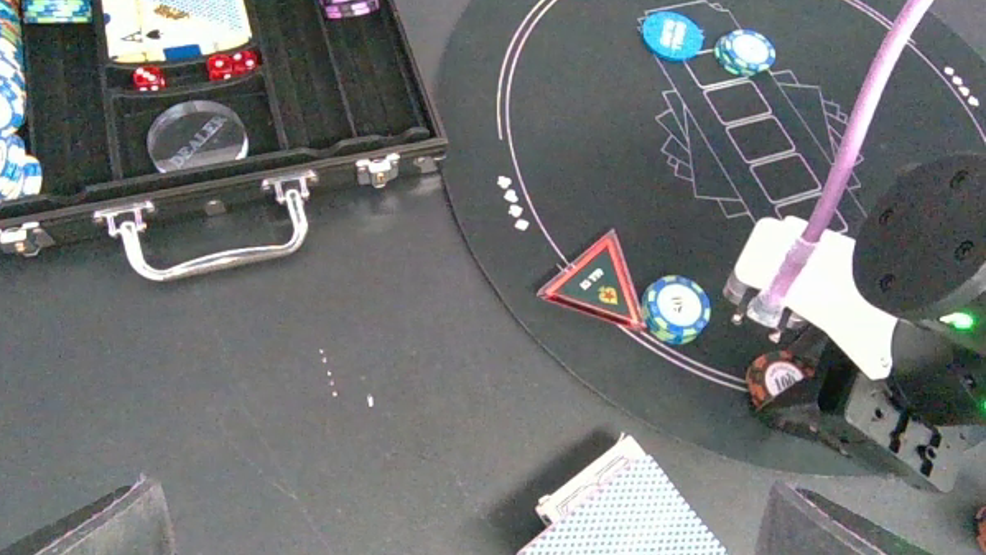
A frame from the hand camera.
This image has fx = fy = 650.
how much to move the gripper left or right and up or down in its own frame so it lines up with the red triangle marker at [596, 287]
Right by 3.2in, then down by 3.8in
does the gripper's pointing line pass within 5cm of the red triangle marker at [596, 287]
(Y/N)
N
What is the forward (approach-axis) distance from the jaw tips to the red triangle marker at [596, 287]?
About 11.8in
